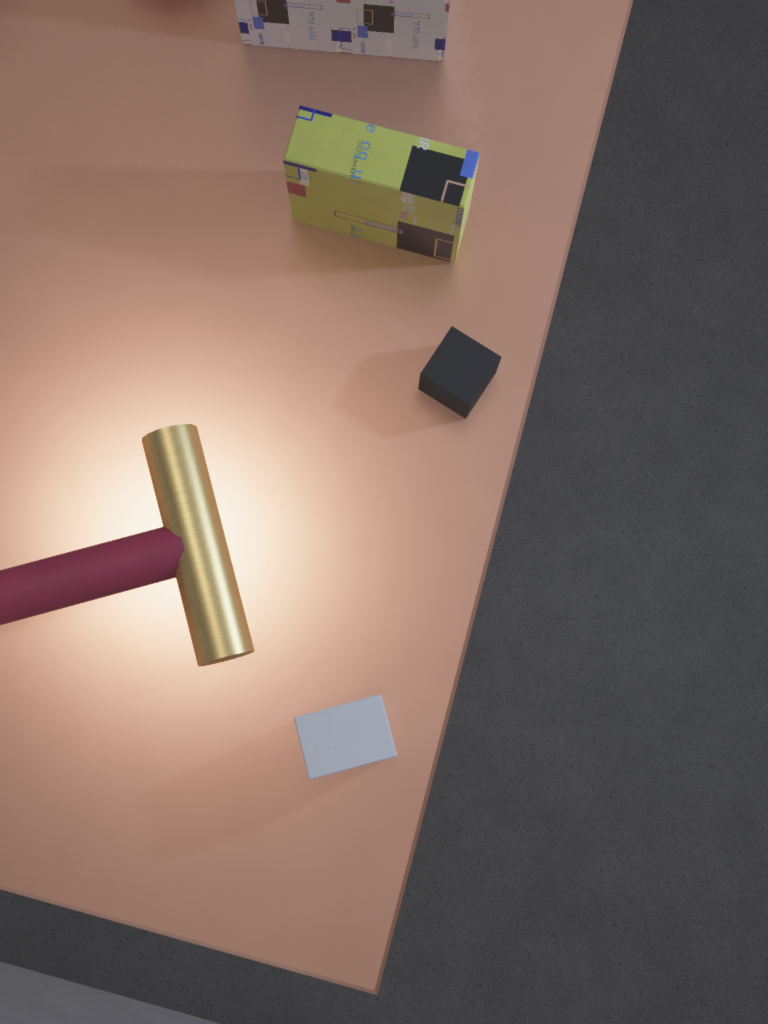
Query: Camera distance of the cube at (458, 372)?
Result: The estimated depth of the cube at (458, 372) from the camera is 58.8 cm.
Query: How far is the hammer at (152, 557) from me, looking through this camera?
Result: The hammer at (152, 557) lies at roughly 57.5 cm from the camera.
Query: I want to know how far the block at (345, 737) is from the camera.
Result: The block at (345, 737) has a depth from the camera of 54.7 cm.
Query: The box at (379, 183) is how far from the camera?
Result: The box at (379, 183) has a depth from the camera of 55.9 cm.
